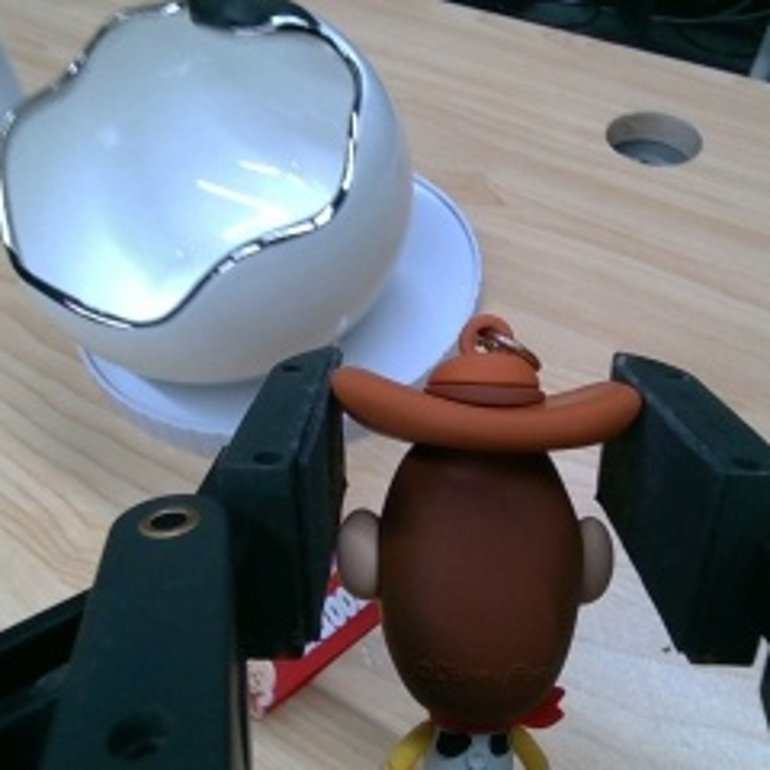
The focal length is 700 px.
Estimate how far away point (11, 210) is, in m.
0.226
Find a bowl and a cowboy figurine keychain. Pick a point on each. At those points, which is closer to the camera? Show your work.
Bowl: at (200, 168), depth ~ 27.7 cm
Cowboy figurine keychain: at (479, 563), depth ~ 8.5 cm
Comparison: 8.5 < 27.7
Closer: cowboy figurine keychain
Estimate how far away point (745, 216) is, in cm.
32.6
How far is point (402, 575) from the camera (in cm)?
8.7
